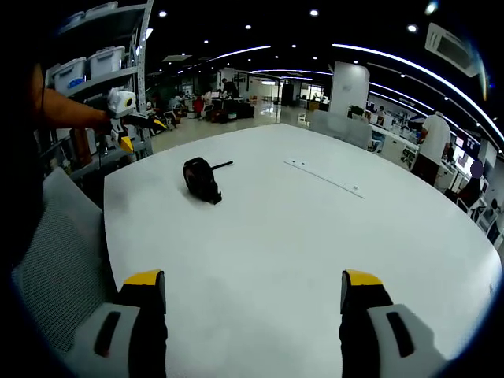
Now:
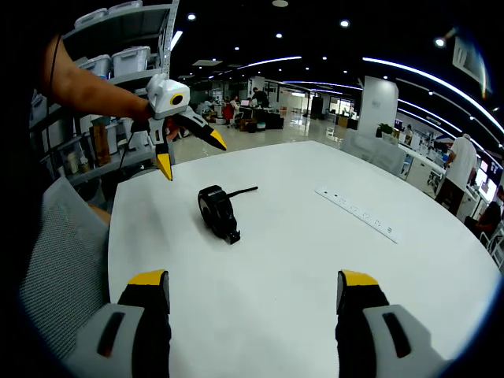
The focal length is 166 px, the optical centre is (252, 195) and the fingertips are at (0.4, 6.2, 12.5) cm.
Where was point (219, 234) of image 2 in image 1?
[203, 197]
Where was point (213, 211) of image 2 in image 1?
[198, 177]
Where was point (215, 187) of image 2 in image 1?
[198, 158]
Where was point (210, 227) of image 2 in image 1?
[195, 194]
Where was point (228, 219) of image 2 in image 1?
[210, 182]
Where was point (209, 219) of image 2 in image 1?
[193, 185]
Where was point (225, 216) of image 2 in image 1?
[208, 179]
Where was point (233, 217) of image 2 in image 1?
[214, 181]
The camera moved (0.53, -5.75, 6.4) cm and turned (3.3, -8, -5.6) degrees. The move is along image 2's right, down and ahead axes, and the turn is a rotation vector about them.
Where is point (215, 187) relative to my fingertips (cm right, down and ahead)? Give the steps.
In image 1: (198, 158)
Lens distortion: too large to triangulate
Depth by eye ≈ 31.4 cm
Right of the camera = (x - centre x) * depth / focal length = (215 - 252) * 31.4 / 166 = -7.0 cm
Down from the camera = (y - centre y) * depth / focal length = (187 - 195) * 31.4 / 166 = -1.5 cm
From the fingertips = (right, down, depth) - fingertips = (-7.0, -1.5, 31.4) - (0.4, 6.2, 12.5) = (-7.4, -7.7, 18.9) cm
If I closed now, would that point be between the fingertips? no
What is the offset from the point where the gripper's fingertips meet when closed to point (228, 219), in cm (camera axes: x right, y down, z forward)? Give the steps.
In image 1: (210, 182)
Lens distortion: small
Without the rotation = (210, 182) rotated by (-3.3, 8, 5.6) degrees = (235, 189)
Shift in y = 189 - 219 = -30 px
Pixels from centre = 189 - 195 = -6 px
Depth = (focal length * move down - pixels from centre * move ahead) / shift = (166 * (-5.75) - (-6) * 6.4) / (-30) = (-954.5 - (-38.4)) / (-30) = -916.1 / (-30) = 30.5 cm
Right of the camera = (x - centre x) * depth / focal length = (228 - 252) * 30.5 / 166 = -4.4 cm
Down from the camera = (y - centre y) * depth / focal length = (219 - 195) * 30.5 / 166 = 4.4 cm
From the fingertips = (right, down, depth) - fingertips = (-4.4, 4.4, 30.5) - (0.4, 6.2, 12.5) = (-4.8, -1.8, 18.0) cm
If I closed now, would that point be between the fingertips? no
